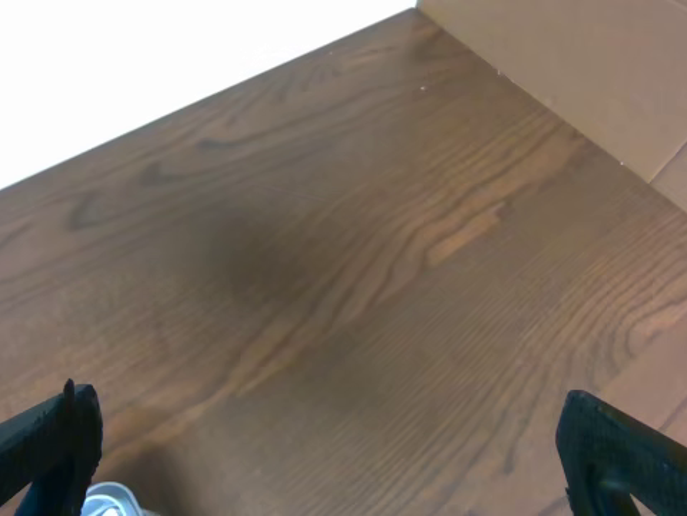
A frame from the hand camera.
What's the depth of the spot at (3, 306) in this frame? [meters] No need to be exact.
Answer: 0.43 meters
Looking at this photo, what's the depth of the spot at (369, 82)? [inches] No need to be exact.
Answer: 24 inches
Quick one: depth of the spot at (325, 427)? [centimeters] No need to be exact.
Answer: 39 centimeters
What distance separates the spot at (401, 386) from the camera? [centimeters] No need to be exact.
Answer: 41 centimeters
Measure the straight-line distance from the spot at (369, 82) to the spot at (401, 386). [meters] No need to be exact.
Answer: 0.40 meters
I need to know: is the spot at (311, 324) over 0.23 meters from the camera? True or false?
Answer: True
